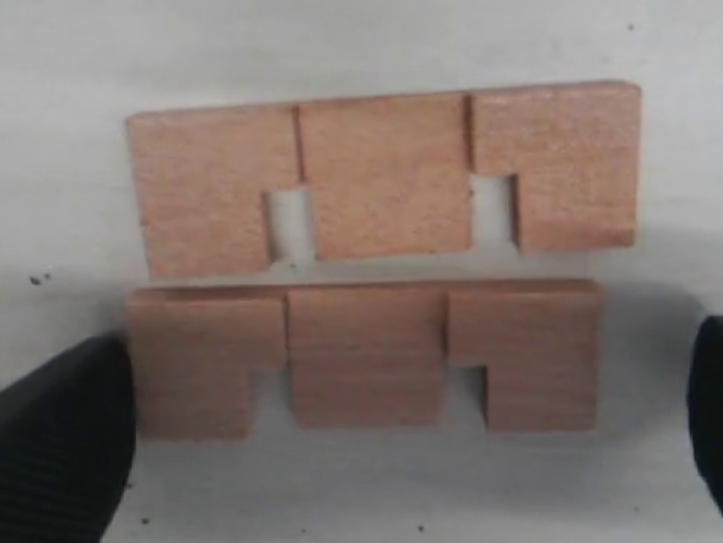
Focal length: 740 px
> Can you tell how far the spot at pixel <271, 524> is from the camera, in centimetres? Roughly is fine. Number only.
14
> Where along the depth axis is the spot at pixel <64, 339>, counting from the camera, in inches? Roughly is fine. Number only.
5
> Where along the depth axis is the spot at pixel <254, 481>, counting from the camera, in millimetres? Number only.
135
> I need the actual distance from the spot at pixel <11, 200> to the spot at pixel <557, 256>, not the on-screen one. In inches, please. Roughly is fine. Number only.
3
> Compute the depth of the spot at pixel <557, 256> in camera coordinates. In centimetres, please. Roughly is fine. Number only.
12
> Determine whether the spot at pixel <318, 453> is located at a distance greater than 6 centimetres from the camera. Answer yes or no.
yes
